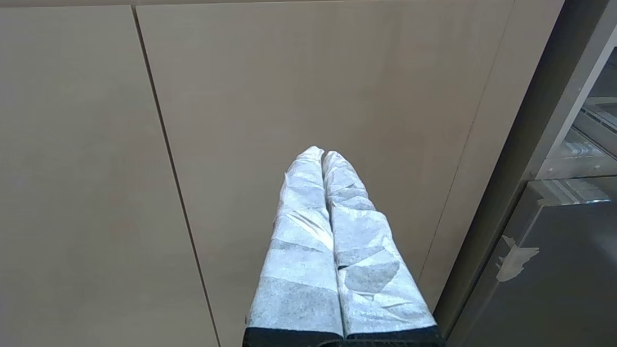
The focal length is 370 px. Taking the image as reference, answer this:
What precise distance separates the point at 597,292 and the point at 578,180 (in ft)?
0.920

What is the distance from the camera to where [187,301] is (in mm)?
668

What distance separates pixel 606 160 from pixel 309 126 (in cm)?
44.1

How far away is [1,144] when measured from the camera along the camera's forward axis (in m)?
0.424

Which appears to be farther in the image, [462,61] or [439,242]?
[439,242]

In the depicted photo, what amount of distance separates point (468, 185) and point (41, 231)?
0.639 metres

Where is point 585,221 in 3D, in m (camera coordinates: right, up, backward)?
(0.396, -0.070, -0.543)

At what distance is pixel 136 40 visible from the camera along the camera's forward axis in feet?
1.210

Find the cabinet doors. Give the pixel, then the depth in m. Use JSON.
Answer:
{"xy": [295, 77], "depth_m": 0.417}

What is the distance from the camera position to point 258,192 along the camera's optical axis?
514mm

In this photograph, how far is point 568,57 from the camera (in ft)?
1.496

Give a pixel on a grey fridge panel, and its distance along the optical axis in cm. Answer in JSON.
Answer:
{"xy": [576, 291], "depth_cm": 67.7}

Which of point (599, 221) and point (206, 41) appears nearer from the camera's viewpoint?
point (206, 41)

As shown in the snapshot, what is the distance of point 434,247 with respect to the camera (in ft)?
2.135

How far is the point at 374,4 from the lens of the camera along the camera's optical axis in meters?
0.381

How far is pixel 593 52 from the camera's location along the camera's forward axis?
1.457 ft

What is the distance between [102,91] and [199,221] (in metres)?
0.225

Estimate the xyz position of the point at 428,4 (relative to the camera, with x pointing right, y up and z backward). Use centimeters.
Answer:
(12.2, 17.4, -38.9)
